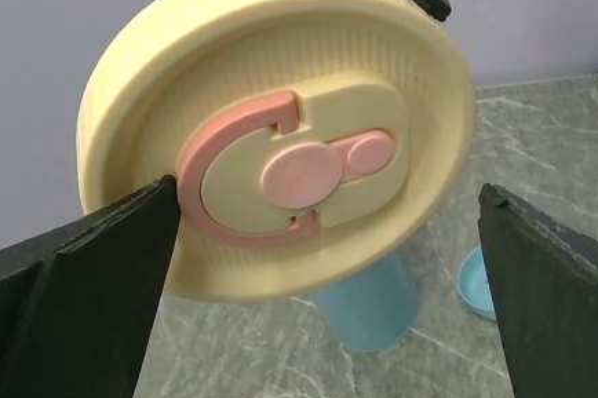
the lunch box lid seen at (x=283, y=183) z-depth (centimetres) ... 15.0
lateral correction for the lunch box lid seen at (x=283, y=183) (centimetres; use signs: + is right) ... -1.3
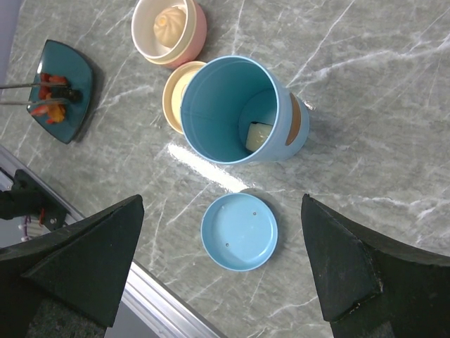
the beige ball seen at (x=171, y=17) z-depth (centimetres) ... 41.5
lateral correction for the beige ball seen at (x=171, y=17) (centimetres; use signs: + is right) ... -8.7
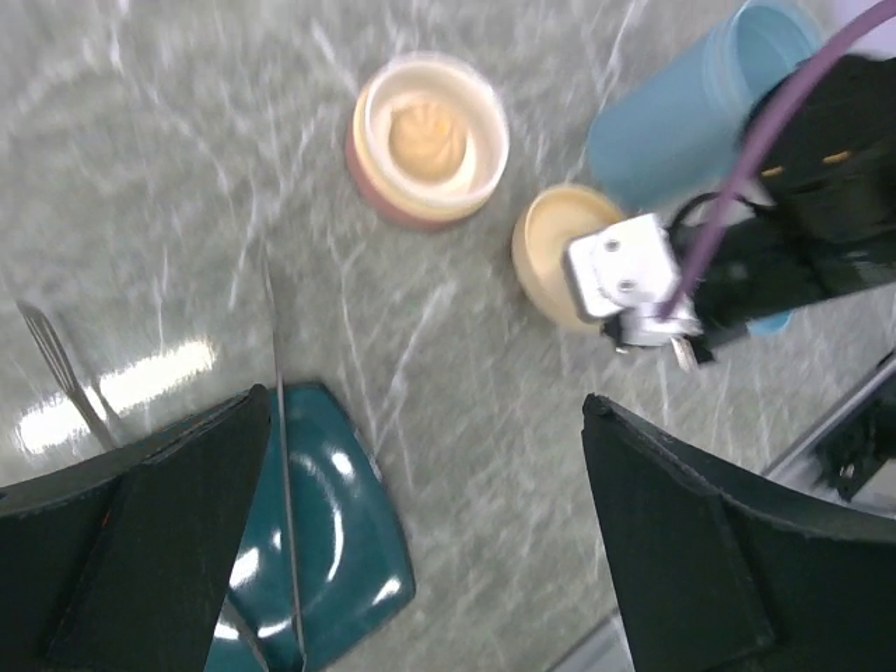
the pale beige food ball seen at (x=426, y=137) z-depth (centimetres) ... 38.8
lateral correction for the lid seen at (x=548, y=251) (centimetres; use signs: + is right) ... 8.1
